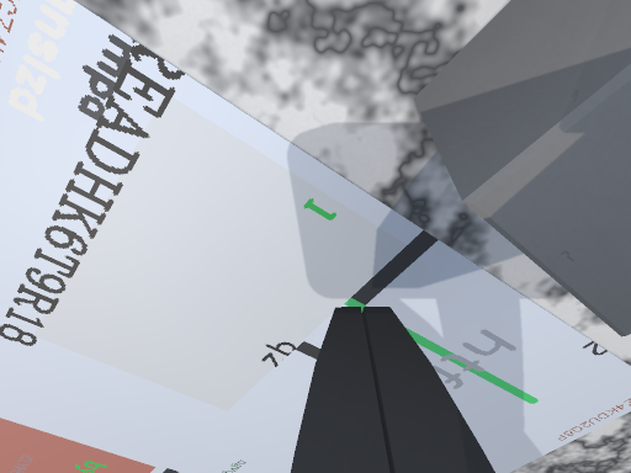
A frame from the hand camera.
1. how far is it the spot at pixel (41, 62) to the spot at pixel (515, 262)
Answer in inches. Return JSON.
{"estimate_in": 3.8}
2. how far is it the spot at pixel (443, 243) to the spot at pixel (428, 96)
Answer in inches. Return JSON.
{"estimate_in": 1.3}
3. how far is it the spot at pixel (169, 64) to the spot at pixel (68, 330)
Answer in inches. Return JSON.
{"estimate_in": 2.9}
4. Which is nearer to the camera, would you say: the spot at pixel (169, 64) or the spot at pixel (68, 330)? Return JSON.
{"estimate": "spot at pixel (169, 64)"}
